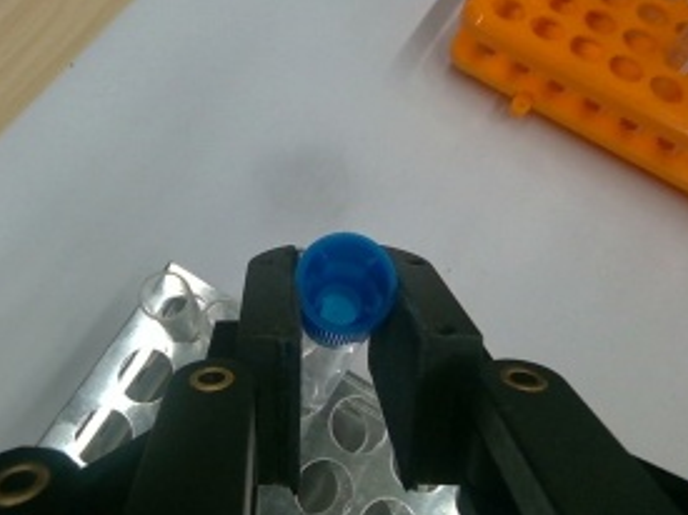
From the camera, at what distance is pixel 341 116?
0.32 m

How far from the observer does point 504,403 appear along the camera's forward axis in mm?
70

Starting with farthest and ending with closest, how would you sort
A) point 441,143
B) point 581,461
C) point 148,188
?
point 441,143
point 148,188
point 581,461

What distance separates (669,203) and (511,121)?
3.89 inches

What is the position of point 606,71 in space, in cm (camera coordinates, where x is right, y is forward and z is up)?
(13.2, 29.0, 9.5)

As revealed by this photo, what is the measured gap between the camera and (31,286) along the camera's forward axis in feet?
0.82

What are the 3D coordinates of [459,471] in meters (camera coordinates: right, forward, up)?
(0.017, 0.083, -0.032)

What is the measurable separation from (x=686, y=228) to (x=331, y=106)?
210 millimetres

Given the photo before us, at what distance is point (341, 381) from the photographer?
0.19 meters

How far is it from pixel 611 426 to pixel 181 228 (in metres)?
0.23

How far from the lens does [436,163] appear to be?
31.3 centimetres

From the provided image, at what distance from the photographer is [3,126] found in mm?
302

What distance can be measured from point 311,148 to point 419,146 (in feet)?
0.20

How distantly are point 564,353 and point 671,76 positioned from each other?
153 millimetres

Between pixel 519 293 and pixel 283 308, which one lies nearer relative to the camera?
pixel 283 308

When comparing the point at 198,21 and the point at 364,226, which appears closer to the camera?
the point at 364,226

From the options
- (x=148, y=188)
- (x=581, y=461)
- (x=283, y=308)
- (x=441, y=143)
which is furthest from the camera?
(x=441, y=143)

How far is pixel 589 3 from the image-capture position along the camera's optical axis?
1.006ft

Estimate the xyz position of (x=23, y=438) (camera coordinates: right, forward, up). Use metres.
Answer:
(-0.143, 0.227, -0.082)

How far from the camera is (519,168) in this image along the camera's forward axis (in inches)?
12.62

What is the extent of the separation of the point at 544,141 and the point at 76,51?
0.963 feet

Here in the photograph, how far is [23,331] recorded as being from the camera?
0.24 meters

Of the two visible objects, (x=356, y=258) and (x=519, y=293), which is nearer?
(x=356, y=258)
